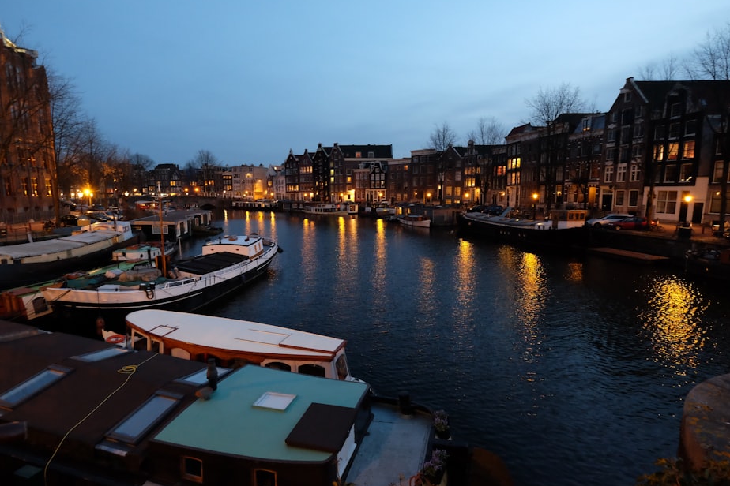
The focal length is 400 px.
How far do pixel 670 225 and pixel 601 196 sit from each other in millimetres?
15623

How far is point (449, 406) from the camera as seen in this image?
17.0 metres

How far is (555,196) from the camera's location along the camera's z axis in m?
80.5

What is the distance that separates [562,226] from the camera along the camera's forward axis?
5521 centimetres

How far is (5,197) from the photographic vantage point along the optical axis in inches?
2154

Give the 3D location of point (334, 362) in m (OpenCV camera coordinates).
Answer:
(-1.04, 4.06, 13.48)

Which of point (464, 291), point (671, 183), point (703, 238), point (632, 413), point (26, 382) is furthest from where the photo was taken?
point (671, 183)

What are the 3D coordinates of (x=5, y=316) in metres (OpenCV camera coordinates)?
(-20.61, 4.23, 22.35)

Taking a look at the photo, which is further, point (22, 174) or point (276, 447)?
point (22, 174)

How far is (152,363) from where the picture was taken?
1137 cm

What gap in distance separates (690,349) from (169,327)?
2705cm

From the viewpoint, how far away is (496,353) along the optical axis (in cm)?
2220

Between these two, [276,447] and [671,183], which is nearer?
[276,447]

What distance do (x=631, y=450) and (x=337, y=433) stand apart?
40.0 feet

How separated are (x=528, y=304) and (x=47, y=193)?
3107 inches

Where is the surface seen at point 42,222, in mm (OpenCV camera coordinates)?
(-43997, -2843, 53215)

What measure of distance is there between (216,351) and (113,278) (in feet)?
54.8

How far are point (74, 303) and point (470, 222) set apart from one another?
65.0 meters

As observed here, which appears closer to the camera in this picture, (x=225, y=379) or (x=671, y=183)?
(x=225, y=379)

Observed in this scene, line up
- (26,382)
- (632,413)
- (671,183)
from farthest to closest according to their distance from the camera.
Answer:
(671,183) → (632,413) → (26,382)

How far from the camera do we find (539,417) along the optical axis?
16.2 m

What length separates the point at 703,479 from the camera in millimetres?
4953

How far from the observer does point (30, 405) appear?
9.53m
